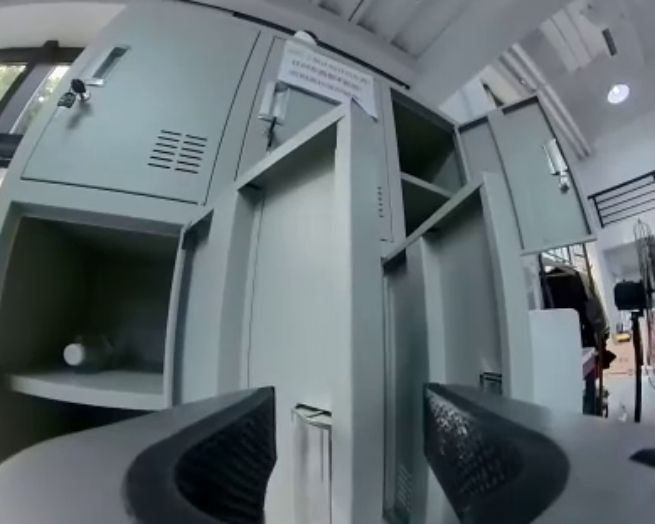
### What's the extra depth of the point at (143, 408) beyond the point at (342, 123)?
100 mm

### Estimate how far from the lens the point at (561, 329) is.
601 mm

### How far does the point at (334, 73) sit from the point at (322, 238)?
515 mm

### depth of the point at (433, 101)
1430 mm

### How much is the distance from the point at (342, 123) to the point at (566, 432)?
147 mm

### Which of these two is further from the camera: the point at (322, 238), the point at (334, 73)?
the point at (334, 73)

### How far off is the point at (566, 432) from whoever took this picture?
34 mm

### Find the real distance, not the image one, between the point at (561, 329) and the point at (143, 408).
1011 mm

